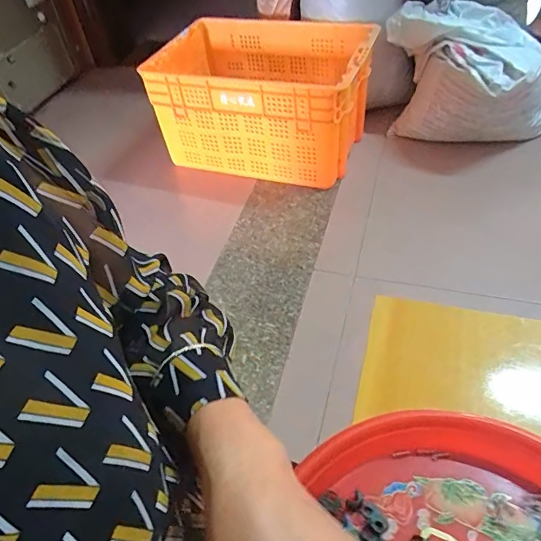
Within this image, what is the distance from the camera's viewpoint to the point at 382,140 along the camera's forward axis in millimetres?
1503

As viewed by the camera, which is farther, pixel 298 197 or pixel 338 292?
pixel 298 197

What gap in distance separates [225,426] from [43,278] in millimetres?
127

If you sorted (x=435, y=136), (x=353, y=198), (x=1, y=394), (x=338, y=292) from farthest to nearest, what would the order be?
(x=353, y=198)
(x=435, y=136)
(x=338, y=292)
(x=1, y=394)

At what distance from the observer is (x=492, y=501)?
0.288 m

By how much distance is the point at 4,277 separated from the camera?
194 millimetres

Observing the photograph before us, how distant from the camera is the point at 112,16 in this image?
185.1cm

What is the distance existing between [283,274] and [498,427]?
0.843m

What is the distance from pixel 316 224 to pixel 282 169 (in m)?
0.203

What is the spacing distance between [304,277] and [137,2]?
141.3 cm

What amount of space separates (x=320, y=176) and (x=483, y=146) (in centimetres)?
53.4

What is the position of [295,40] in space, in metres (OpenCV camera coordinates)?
(0.077, -0.713, 1.416)

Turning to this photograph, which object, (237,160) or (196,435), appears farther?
(237,160)

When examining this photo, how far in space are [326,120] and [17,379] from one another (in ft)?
3.549

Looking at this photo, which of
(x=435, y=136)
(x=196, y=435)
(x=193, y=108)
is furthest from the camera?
(x=435, y=136)

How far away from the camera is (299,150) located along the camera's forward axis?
4.091 feet

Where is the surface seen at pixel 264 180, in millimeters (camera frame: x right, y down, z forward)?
(-17, -274, 1388)

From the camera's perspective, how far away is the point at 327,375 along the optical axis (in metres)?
1.013

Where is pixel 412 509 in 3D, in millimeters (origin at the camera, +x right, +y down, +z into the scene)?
(90, 151, 288)

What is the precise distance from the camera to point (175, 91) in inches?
48.75

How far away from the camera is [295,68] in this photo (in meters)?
1.460

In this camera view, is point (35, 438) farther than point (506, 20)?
No

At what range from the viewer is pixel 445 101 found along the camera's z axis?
1.305 metres
